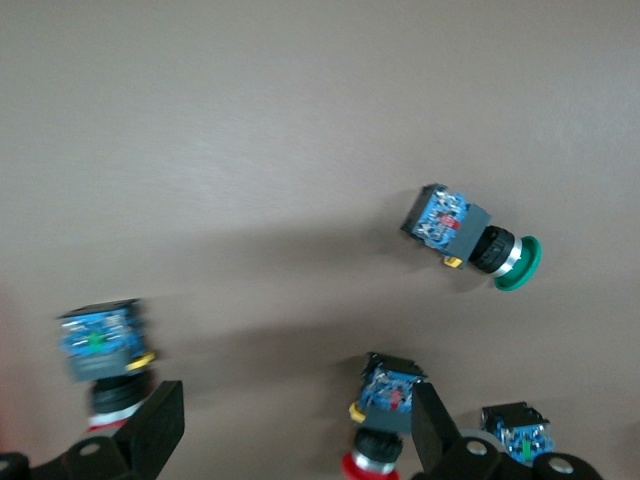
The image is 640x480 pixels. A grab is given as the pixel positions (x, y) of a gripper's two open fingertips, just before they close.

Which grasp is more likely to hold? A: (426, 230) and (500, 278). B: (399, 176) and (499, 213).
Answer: B

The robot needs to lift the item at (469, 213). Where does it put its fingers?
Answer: [[401, 272], [480, 175]]

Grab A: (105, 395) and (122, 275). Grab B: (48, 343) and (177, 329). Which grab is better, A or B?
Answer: B

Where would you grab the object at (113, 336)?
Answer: [[112, 290], [126, 423]]

